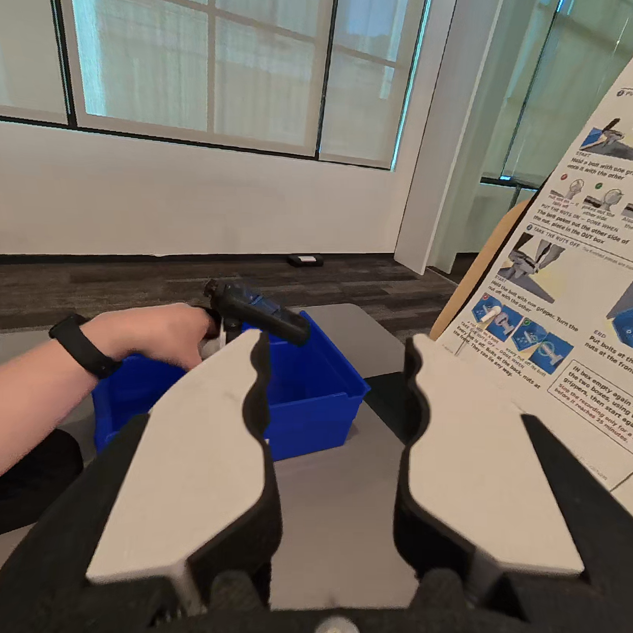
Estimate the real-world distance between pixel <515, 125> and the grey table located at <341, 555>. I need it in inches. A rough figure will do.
~180 in.
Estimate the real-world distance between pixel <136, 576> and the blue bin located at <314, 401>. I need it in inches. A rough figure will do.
~16 in.
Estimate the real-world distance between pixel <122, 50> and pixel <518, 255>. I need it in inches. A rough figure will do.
~108 in.
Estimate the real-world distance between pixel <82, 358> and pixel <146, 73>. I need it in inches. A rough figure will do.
~106 in.
